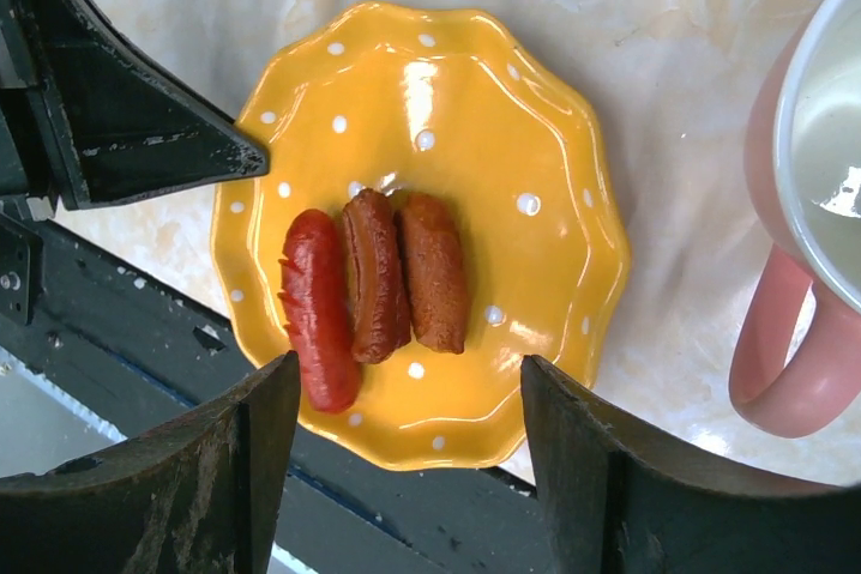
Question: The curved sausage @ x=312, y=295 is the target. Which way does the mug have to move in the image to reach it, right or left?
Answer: Left.

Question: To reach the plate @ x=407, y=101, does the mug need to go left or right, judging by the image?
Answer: Left.

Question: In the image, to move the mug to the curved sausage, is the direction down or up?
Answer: Down.

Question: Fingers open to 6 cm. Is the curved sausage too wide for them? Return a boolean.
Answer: False

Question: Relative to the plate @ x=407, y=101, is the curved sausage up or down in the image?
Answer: Down.

